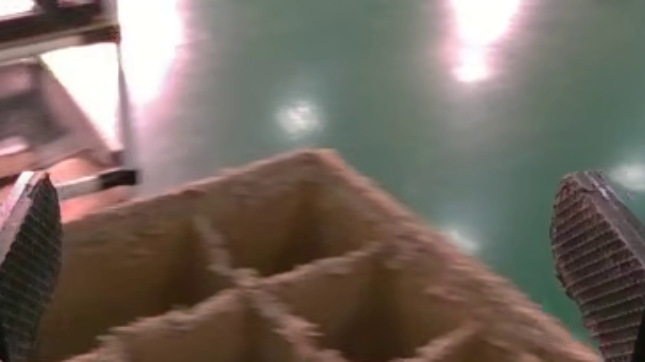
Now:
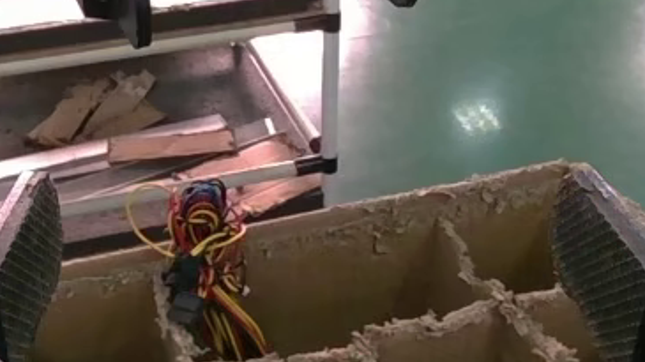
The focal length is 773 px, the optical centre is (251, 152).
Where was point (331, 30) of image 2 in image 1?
[117, 43]
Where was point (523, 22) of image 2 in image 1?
[325, 24]
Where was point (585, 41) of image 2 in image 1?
[381, 39]
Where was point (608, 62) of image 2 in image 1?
[403, 57]
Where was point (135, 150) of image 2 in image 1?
out of view
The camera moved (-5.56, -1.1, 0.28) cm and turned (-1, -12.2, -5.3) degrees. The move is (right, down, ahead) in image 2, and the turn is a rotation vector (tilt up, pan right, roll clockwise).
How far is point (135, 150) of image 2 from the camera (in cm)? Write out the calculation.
Match in image 1: out of view, so can't triangulate
Estimated depth: about 152.8 cm
